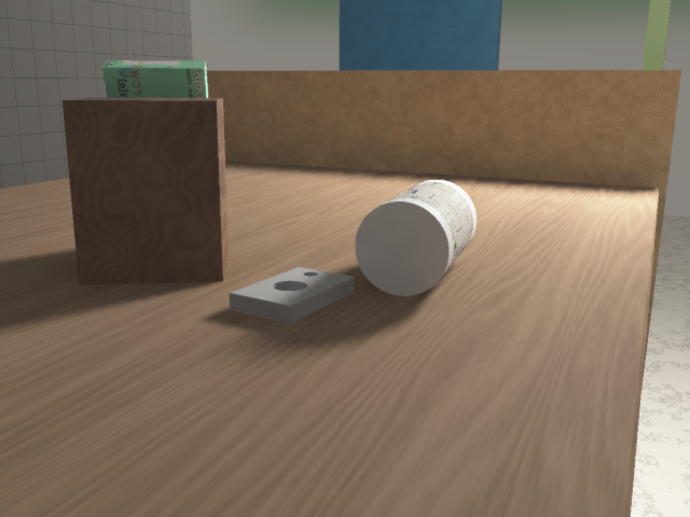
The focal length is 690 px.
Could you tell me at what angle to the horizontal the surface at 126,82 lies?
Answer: 69°
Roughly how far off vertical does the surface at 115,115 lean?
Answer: 0°
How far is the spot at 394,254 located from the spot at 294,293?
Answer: 8 centimetres
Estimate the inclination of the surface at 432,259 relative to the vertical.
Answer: 0°
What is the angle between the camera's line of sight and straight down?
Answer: 76°
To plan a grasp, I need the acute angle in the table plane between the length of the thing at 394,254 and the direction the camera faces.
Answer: 19°
